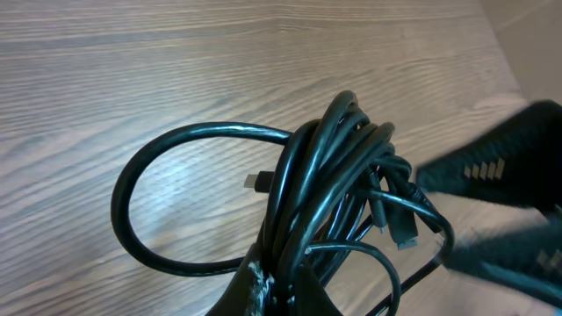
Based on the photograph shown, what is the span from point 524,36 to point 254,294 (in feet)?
3.008

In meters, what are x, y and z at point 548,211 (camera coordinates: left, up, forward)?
(-0.156, -0.031, 0.165)

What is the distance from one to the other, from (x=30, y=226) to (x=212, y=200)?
0.495 feet

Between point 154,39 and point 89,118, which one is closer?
point 89,118

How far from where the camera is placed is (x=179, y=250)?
0.278 meters

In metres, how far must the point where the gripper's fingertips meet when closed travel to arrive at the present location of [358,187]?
0.054

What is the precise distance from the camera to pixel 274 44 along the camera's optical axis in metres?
0.394

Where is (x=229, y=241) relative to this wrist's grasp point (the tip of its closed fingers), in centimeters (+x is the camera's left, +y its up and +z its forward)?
(5.4, -5.4, 20.7)

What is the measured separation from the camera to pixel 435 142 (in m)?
0.503

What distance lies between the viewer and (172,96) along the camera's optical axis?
0.312 metres

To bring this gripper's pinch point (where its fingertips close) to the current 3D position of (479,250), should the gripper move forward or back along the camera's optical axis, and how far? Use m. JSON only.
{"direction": "forward", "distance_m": 0.021}

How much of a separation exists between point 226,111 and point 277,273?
0.280 m

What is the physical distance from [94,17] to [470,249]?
1.232 feet

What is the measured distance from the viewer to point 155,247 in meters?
0.269

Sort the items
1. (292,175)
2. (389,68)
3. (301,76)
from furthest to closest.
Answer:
(389,68), (301,76), (292,175)

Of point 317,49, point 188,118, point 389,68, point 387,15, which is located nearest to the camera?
point 188,118

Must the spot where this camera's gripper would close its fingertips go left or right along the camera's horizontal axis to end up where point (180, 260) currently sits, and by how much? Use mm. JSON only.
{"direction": "left", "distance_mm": 98}

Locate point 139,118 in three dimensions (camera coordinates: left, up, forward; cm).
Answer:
(14.6, 4.1, 29.1)

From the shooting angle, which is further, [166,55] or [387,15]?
[387,15]

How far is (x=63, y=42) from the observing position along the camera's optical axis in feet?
0.906

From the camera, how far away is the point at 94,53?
0.287 m

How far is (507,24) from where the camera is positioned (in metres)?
0.702

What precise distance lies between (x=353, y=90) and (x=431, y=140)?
0.588 ft

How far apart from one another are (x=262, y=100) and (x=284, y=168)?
0.919 feet

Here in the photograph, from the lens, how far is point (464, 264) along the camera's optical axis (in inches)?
4.78

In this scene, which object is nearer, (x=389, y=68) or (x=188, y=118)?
(x=188, y=118)

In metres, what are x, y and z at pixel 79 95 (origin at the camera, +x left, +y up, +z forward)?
(0.194, 0.061, 0.271)
